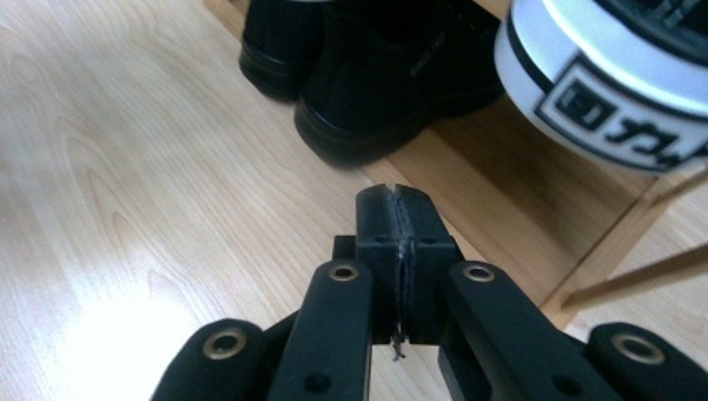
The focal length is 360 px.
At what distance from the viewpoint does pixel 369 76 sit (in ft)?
0.815

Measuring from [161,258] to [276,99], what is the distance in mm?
174

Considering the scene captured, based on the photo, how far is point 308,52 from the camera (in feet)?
0.963

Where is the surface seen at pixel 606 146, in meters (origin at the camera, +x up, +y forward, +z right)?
(0.020, 0.132, 0.093)

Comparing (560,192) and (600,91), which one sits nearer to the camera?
(600,91)

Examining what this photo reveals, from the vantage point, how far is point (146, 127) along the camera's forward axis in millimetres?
320

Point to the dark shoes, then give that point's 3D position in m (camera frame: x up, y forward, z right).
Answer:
(376, 92), at (0.077, 0.260, 0.017)

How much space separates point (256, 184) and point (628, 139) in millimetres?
250

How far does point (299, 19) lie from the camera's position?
0.273 m

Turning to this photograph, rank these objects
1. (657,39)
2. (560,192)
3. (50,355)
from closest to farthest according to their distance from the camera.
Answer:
(657,39)
(50,355)
(560,192)

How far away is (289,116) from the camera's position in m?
0.338

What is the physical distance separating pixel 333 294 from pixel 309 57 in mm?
268

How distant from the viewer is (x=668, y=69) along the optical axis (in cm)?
11.1

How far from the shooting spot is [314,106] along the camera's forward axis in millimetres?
273

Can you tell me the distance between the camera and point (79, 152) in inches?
11.95

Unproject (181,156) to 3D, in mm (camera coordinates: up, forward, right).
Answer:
(38, 309, -147)

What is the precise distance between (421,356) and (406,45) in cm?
21.5

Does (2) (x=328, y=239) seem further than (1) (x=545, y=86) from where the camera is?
Yes
